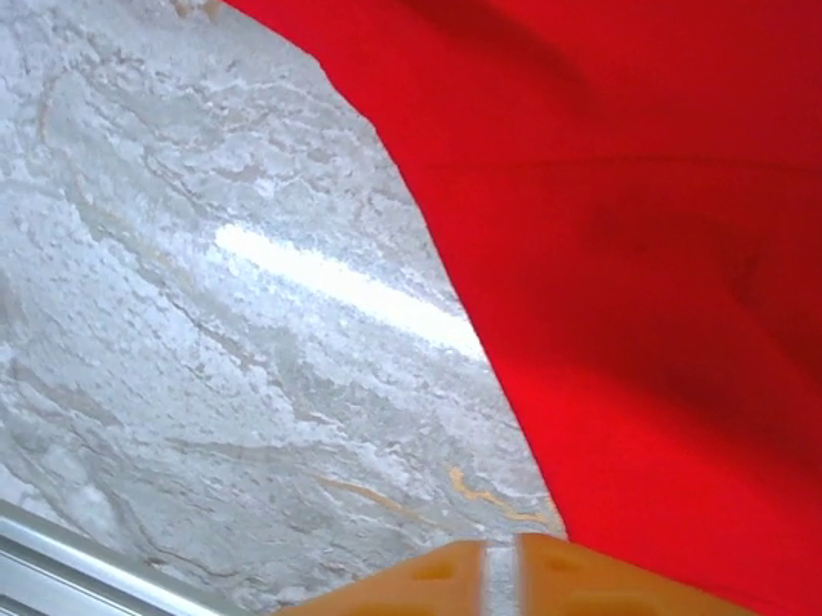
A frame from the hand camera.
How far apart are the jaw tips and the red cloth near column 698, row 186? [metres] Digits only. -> 0.082
